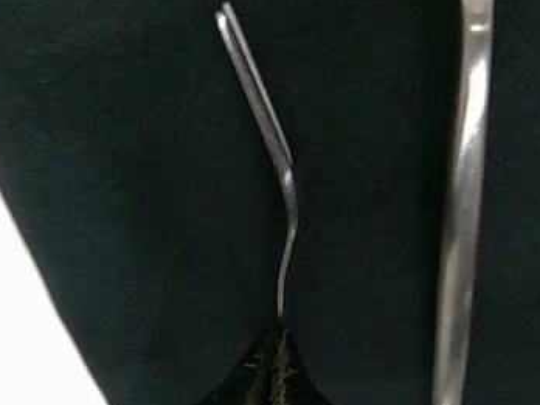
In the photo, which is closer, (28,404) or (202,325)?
(202,325)

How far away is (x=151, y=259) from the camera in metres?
0.132

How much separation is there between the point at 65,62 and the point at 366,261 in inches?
2.83

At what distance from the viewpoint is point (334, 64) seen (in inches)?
4.34

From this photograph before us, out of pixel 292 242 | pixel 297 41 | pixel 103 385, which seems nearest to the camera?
pixel 297 41

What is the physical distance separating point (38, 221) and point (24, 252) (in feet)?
0.060

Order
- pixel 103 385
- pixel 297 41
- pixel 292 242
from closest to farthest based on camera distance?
pixel 297 41, pixel 292 242, pixel 103 385

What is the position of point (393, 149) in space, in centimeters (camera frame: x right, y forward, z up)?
(2.4, 12.0, 1.0)

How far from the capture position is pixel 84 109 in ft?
0.372

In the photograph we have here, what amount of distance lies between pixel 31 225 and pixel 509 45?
9.8cm

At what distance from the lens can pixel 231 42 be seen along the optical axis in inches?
4.26

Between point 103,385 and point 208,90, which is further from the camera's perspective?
point 103,385

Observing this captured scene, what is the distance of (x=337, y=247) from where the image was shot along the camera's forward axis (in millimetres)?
132

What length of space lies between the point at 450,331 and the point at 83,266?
0.283 ft

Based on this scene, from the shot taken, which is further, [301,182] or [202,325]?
[202,325]

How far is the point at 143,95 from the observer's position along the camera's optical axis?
0.112 m

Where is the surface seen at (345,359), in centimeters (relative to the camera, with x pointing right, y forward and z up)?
(1.9, 15.1, -4.0)

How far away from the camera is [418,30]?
10.8 centimetres

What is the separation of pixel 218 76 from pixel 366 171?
0.034 m

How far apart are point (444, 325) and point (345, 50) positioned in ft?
0.233

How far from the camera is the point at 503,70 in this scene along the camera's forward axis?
11.2 centimetres

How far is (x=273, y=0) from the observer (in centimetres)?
10.4

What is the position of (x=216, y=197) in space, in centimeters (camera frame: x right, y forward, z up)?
(-1.1, 12.5, 0.1)
